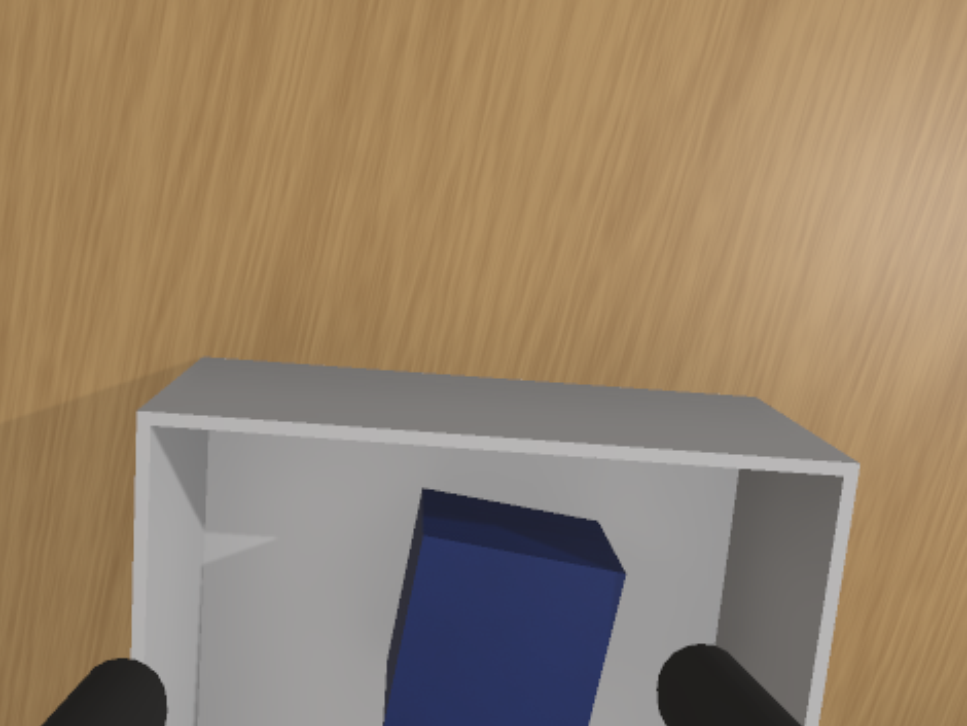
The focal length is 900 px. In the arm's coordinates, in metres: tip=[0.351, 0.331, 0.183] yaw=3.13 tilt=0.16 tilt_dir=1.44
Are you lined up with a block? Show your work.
Block: pixel (500, 628)
Spot straight below the gripper: (414, 457)
Gap right in the image ≈ 0.021 m
Gap up in the image ≈ -0.035 m
Image right, in the arm's axes = (cos(yaw), sin(yaw)) = (cos(3.13), sin(3.13)) = (-1.000, 0.012)
Image up, in the arm's axes = (-sin(yaw), cos(yaw)) = (-0.012, -1.000)
Move = gap right · image right + gap up · image up = 0.021 · (-1.000, 0.012) + (-0.035) · (-0.012, -1.000) = (-0.021, 0.035) m
Target = tip + move = (0.351, 0.331) + (-0.021, 0.035) = (0.330, 0.366) m
Length of the move = √((-0.021)² + 0.035²) = 0.041 m
Lined up (within 0.02 m)? 0.041 ≥ 0.02, so no
